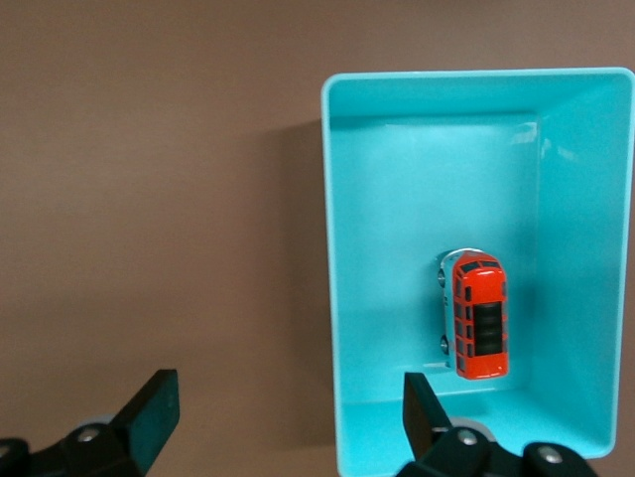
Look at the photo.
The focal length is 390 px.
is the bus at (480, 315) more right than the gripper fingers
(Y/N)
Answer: Y.
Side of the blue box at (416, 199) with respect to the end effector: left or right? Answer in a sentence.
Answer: Compared with the jaws, the blue box at (416, 199) is off to the right.
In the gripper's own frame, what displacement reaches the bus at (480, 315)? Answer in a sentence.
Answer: In the end effector's own frame, reaching the bus at (480, 315) takes a move of 160 mm right, 31 mm down and 184 mm forward.
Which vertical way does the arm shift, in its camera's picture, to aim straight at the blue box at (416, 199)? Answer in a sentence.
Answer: To aim directly at the blue box at (416, 199), the end effector must shift, in its own camera frame, up.
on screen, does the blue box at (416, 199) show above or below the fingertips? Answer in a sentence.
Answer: In the picture, the blue box at (416, 199) is above the fingertips.
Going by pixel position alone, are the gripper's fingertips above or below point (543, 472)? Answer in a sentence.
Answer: The gripper's fingertips appear above point (543, 472) in the picture.
